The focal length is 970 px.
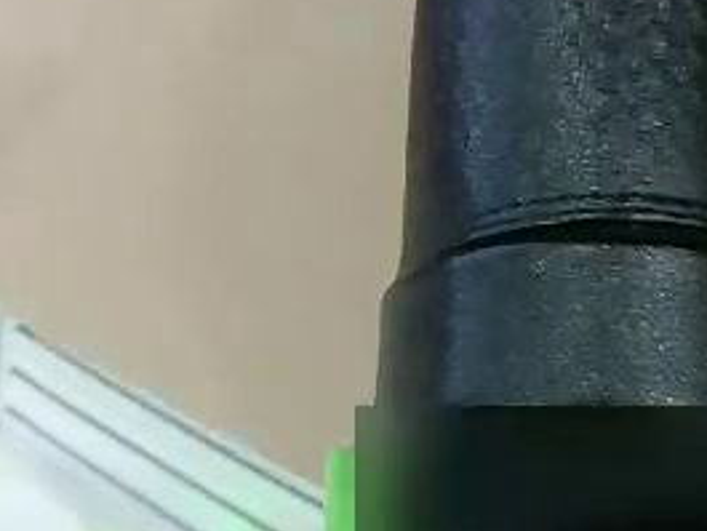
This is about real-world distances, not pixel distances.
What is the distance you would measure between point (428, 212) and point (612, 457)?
1.71 inches

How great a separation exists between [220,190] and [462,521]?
225mm

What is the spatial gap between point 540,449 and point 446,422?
0.035 ft

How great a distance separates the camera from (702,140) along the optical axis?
110 millimetres

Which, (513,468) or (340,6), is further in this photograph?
(340,6)

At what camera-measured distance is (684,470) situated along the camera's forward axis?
9.6 cm

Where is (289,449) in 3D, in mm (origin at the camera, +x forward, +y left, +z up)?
(311, 21, -60)

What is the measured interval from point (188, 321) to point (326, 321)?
0.06 metres

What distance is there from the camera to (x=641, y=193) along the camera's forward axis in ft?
0.36

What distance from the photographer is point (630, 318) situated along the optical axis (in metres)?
0.10

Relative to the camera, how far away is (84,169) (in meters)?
0.34

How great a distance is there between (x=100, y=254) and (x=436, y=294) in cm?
24.8

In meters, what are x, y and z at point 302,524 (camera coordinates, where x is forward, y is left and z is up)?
(0.493, 0.027, -0.135)

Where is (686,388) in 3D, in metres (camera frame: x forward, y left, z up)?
(0.101, -0.036, -0.014)

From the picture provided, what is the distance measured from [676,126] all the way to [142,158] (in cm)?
24.4

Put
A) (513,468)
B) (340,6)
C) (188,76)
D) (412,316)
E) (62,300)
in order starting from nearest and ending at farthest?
1. (513,468)
2. (412,316)
3. (340,6)
4. (188,76)
5. (62,300)

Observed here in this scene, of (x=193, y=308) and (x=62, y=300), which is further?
(x=62, y=300)

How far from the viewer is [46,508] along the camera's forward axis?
57.6 centimetres

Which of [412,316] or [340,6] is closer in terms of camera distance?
[412,316]

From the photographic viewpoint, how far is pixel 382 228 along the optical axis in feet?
0.92

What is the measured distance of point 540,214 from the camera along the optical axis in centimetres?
11.3

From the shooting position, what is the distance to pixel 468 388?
4.35 inches

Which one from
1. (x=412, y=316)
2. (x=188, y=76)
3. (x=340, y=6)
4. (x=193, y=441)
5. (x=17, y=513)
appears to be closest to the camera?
(x=412, y=316)
